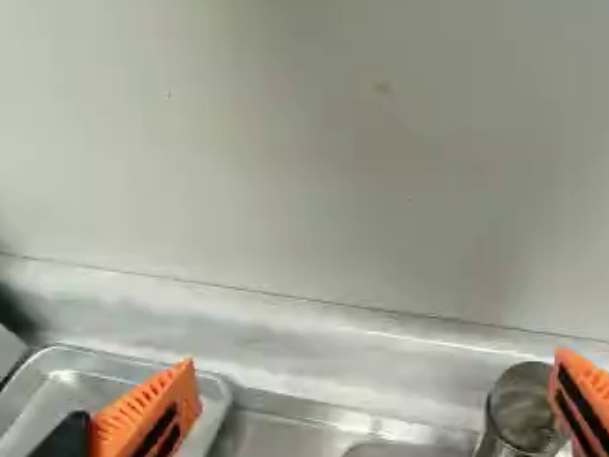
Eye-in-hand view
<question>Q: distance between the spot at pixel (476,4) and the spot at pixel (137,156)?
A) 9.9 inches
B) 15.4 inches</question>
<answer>A) 9.9 inches</answer>
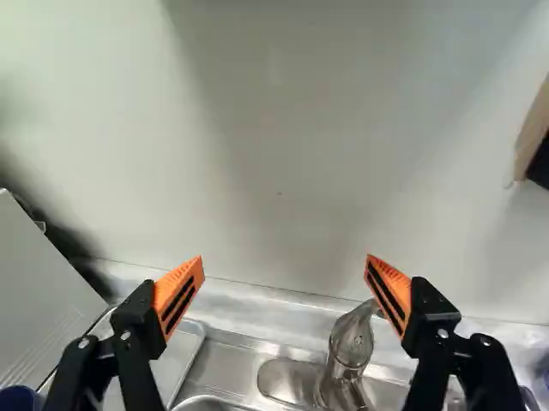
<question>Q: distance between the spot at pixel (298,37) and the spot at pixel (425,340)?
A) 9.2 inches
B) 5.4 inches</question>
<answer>A) 9.2 inches</answer>
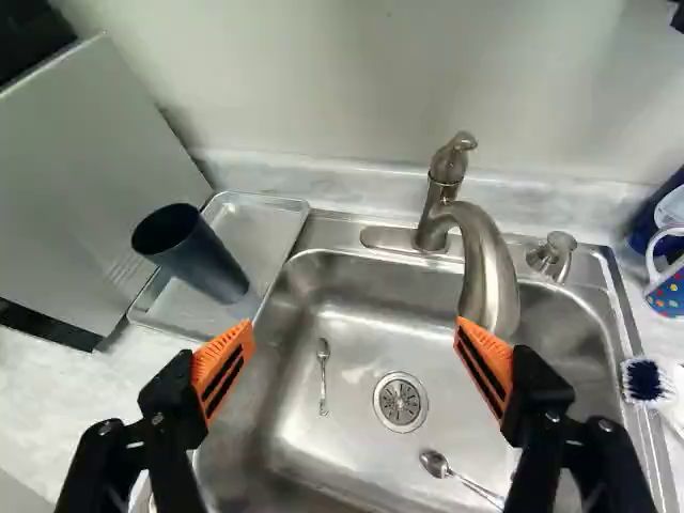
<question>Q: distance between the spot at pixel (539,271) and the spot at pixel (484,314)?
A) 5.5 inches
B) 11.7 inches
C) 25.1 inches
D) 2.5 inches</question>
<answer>B) 11.7 inches</answer>
